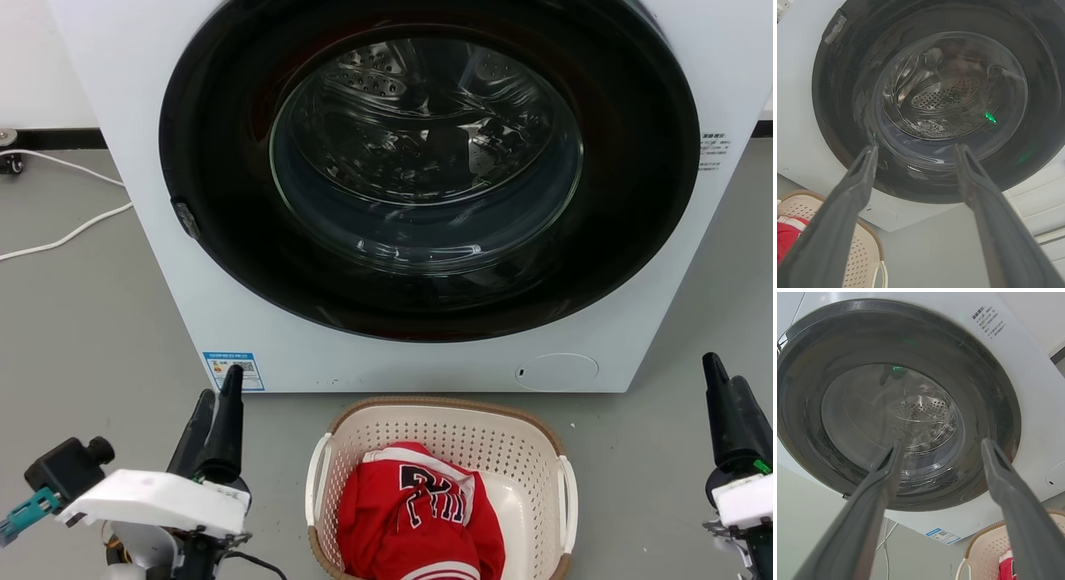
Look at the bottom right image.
depth from camera for the point at (913, 398)
No need to be exact.
0.44 m
Are the camera and the point at (857, 347) separated by more than 0.7 m? (yes/no)
no
Less than 0.5 m from the camera: is that where the point at (926, 313) is? (yes/no)
yes
How much further away from here is the point at (851, 429) than the point at (1026, 389)? No need to be exact.
0.15 m
Where along the depth axis is the point at (916, 441), counting from the camera? No need to be exact.
0.51 m
Say the depth of the point at (784, 443). No need to be exact.
0.46 m
What's the distance between the point at (784, 443) and the point at (926, 313)? No need to be exact.
0.41 m
Estimate, in the real 3D scene, the distance from the point at (851, 429) to the point at (857, 347). No need to be exact.
0.22 m
